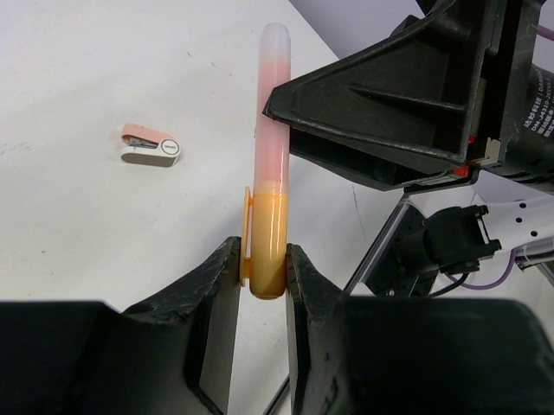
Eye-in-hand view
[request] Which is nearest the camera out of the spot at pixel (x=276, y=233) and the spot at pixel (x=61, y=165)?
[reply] spot at pixel (x=276, y=233)
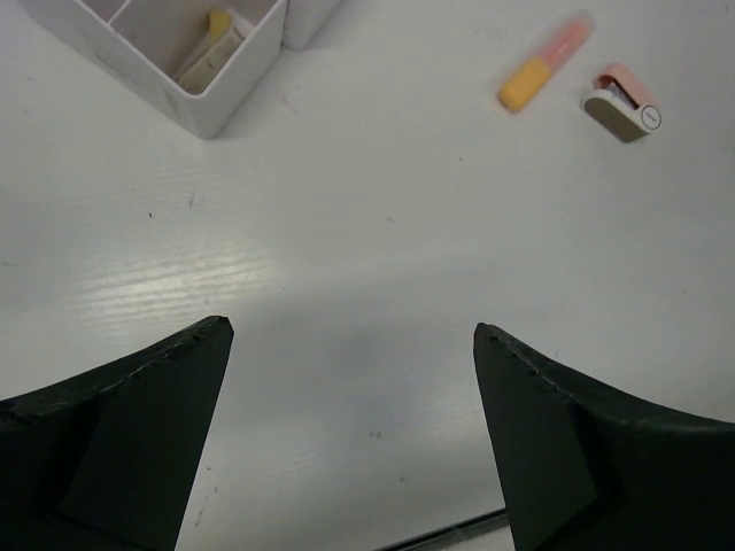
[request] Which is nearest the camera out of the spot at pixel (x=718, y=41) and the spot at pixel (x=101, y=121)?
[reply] spot at pixel (x=101, y=121)
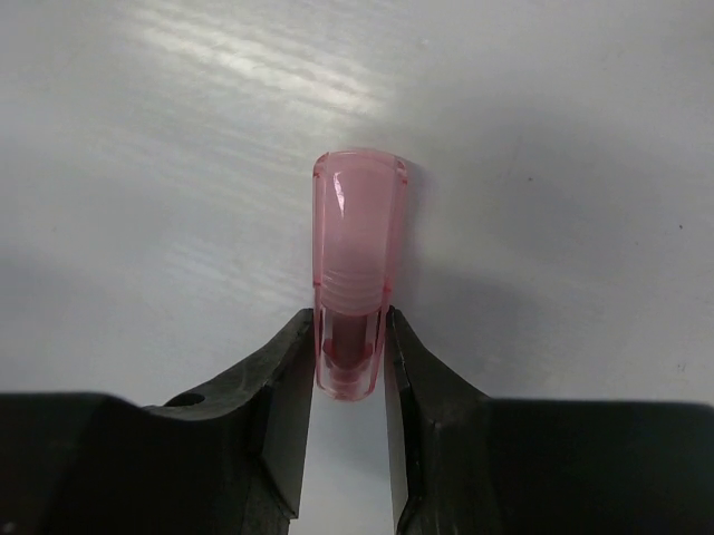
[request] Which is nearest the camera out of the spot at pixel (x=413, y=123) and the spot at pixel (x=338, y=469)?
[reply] spot at pixel (x=413, y=123)
